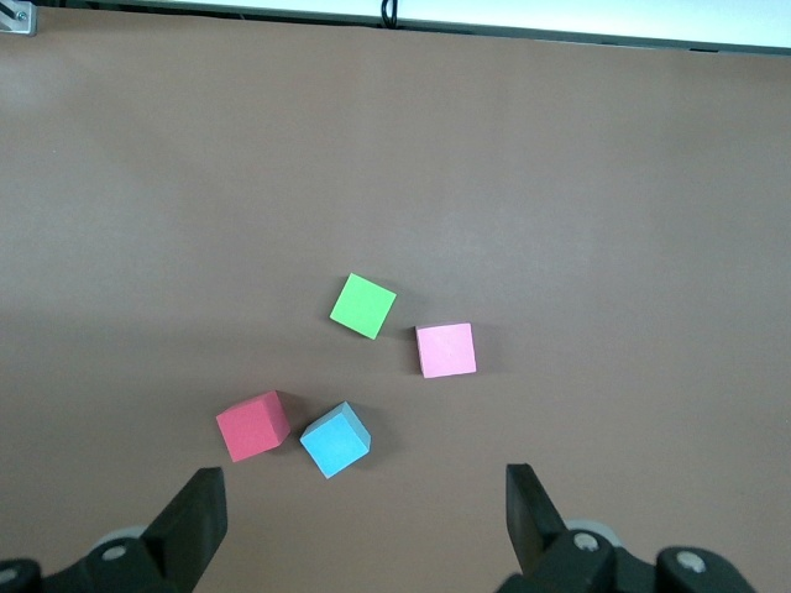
<question>To grab the blue block at (336,439), should the operator jog the gripper to the right or left, as seen in the camera image?</question>
<answer>Left.</answer>
<question>If you slide a sheet of paper down over the printed photo from its top edge, which of the green block at (363,303) or the blue block at (336,439) gets hidden first?</question>
<answer>The green block.</answer>
